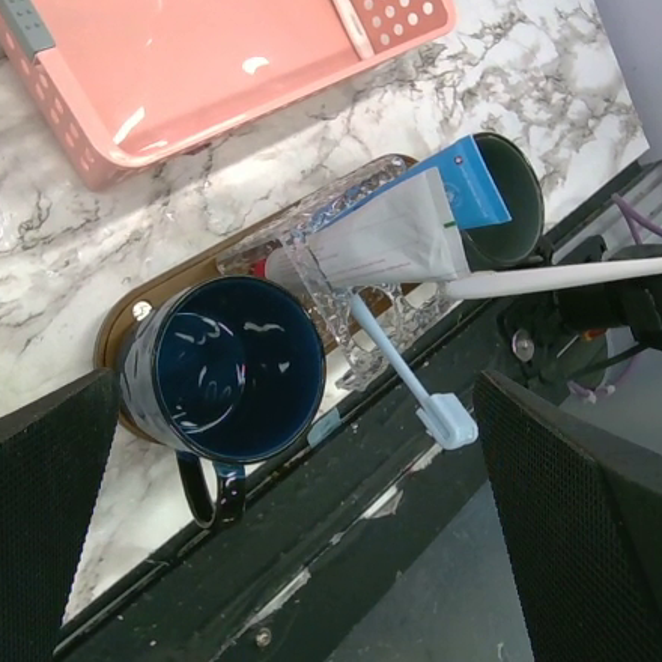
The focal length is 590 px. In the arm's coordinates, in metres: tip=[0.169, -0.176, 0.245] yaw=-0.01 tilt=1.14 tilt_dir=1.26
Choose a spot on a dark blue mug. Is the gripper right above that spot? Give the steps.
Dark blue mug: pixel (221, 364)
Going straight down, the gripper lands at: (149, 394)
Error right in the image: about 0.065 m
Error up in the image: about 0.021 m
Image right, in the arm's axes = (cos(yaw), sin(yaw)) = (cos(-0.01), sin(-0.01)) = (1.000, -0.010)
Image up, in the arm's axes = (-sin(yaw), cos(yaw)) = (0.010, 1.000)
Move = error right * image right + error up * image up = 0.065 * (1.000, -0.010) + 0.021 * (0.010, 1.000) = (0.065, 0.020) m
Goal = tip + move = (0.169, -0.176) + (0.065, 0.020) = (0.234, -0.156) m
Distance to move = sqrt(0.065^2 + 0.020^2) = 0.068 m
Lined up (within 0.02 m)? 0.068 >= 0.02, so no
